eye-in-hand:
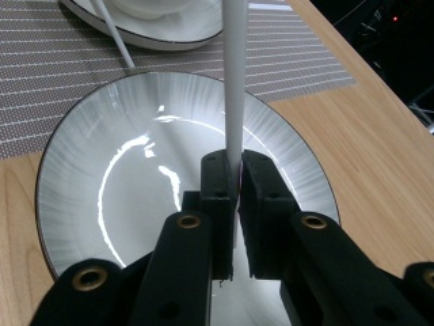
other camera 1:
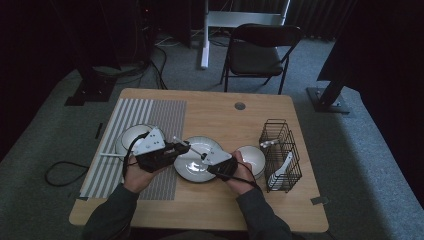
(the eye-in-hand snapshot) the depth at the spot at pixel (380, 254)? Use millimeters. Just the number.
253
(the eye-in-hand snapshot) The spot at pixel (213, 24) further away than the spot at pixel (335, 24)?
no
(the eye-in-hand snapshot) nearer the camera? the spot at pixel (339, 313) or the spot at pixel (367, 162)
spot at pixel (339, 313)
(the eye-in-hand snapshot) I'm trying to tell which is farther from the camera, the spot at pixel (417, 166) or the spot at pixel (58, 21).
spot at pixel (417, 166)
